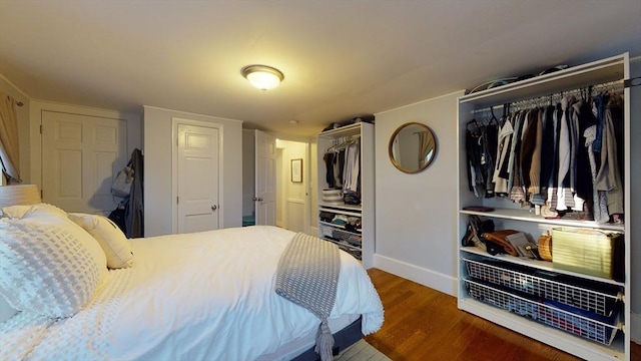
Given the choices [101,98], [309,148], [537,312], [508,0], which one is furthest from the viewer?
[309,148]

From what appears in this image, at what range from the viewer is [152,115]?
2.86 m

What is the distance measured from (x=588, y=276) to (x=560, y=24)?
5.24 feet

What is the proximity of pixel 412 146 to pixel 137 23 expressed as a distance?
2664mm

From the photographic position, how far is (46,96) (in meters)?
2.50

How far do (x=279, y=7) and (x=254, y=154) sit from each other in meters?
2.84

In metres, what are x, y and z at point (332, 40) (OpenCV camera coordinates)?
(0.07, -0.89, 1.52)

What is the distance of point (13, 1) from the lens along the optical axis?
1170 mm

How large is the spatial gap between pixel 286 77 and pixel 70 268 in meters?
1.81

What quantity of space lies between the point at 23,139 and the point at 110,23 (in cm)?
223

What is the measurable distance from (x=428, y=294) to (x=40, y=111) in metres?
4.66

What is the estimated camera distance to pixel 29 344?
0.79m

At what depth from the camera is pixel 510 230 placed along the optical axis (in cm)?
223

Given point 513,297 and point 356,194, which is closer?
point 513,297

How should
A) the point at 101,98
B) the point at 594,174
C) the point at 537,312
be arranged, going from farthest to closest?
the point at 101,98, the point at 537,312, the point at 594,174

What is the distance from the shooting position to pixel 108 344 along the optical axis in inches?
33.0

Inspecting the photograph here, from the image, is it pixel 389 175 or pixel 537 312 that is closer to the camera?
pixel 537 312

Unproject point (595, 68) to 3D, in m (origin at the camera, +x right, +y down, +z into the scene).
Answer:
(1.79, -0.73, 1.55)

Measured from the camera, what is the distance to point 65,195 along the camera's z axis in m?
2.79

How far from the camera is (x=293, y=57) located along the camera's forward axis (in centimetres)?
174

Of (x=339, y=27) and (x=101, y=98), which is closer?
(x=339, y=27)

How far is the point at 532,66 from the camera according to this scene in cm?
187

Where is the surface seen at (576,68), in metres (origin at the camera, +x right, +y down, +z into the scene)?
(1.72, -0.75, 1.60)
